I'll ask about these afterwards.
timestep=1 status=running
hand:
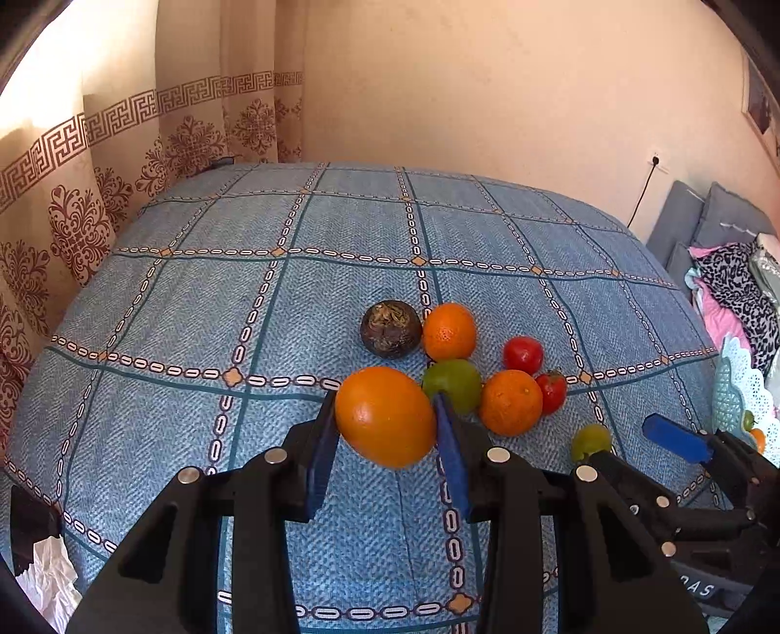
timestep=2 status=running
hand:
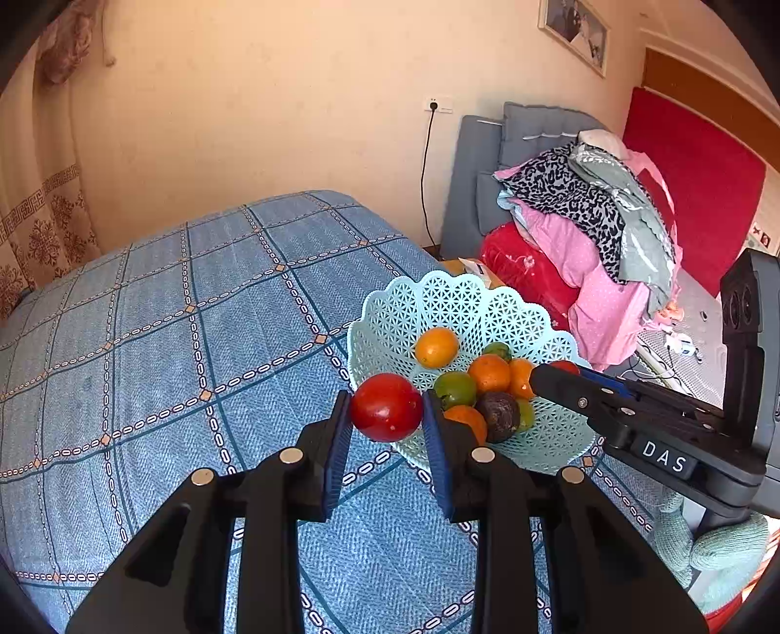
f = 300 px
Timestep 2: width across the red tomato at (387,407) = 1.1 in
